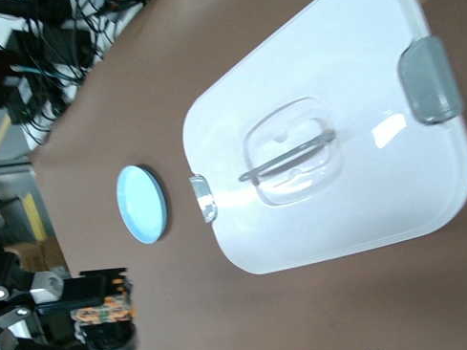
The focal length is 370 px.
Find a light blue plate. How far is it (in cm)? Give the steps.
Position in the image: (141, 203)
Endpoints: (134, 165), (149, 243)
Size in pixels = sqrt((149 - 134)^2 + (243 - 165)^2) = 79 px
True size ≈ 18.5 cm
Distance from the camera = focal length * true size / size in pixels = 370 * 18.5 / 79 = 86.6 cm
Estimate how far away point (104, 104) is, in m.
0.886
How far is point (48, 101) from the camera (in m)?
1.046
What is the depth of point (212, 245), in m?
0.756
